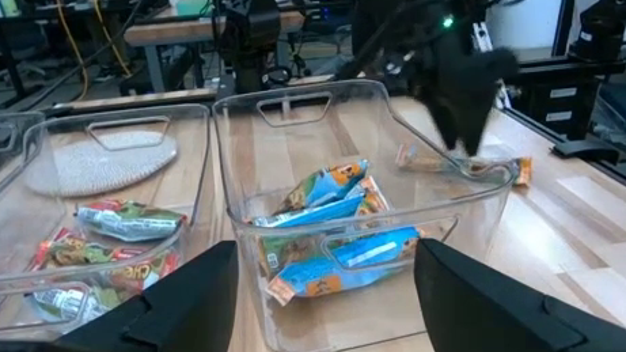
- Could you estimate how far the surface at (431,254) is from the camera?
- 9.7 cm
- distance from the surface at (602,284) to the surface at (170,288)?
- 35.1 cm
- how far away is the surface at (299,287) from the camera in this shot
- 26.1 cm
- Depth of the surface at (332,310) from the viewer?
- 30.9 cm
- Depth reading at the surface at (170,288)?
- 7.5 cm
